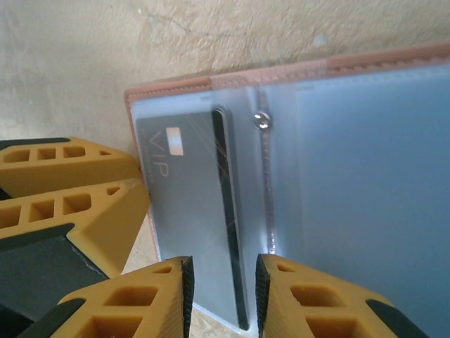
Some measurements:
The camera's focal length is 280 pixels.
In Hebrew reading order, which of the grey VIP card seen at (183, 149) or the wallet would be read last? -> The grey VIP card
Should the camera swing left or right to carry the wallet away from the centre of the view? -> Left
